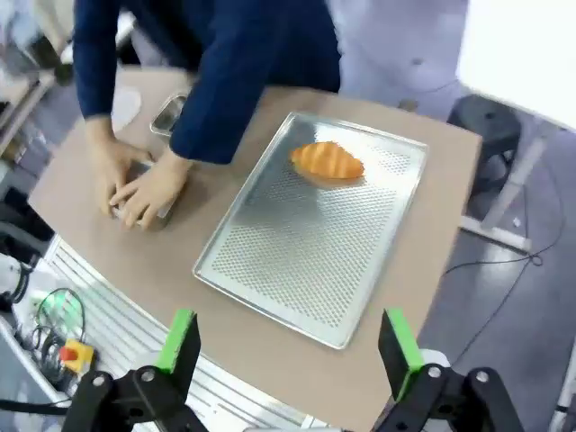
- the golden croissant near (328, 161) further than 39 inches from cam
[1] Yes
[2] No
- 2
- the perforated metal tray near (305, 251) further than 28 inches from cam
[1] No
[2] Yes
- 1
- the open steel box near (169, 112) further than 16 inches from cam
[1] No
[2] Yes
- 2
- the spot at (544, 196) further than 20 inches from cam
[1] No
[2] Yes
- 2
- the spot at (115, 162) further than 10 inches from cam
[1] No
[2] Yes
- 2
